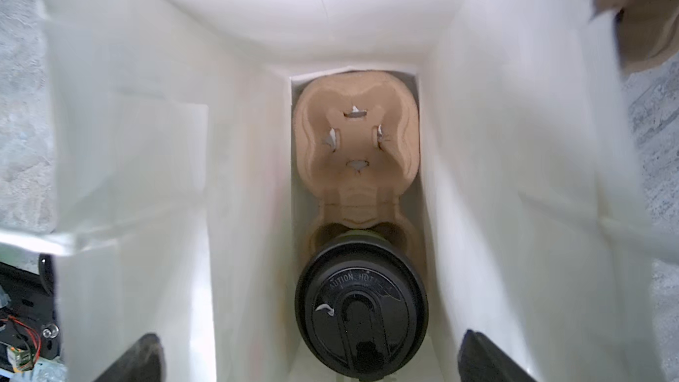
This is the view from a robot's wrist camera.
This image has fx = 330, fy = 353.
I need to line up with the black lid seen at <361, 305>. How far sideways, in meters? Close to 0.035 meters right.
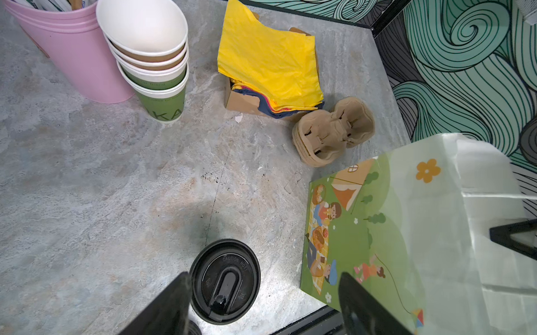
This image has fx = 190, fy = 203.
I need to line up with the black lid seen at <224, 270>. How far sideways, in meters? Close to 0.047 meters left.
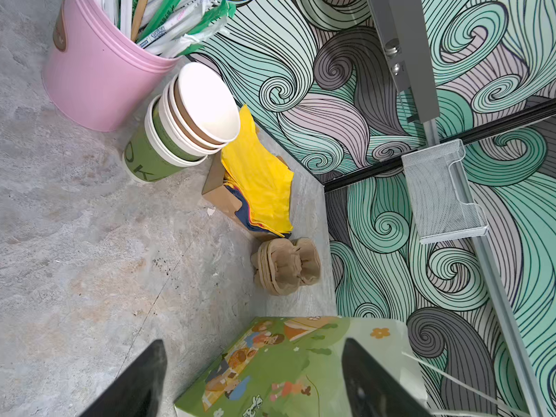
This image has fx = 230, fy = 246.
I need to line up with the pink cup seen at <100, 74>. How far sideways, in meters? Close to 0.165 meters left.
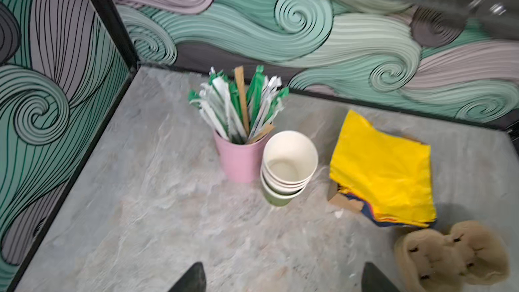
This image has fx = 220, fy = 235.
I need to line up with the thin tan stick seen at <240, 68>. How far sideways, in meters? Close to 0.070 meters left.
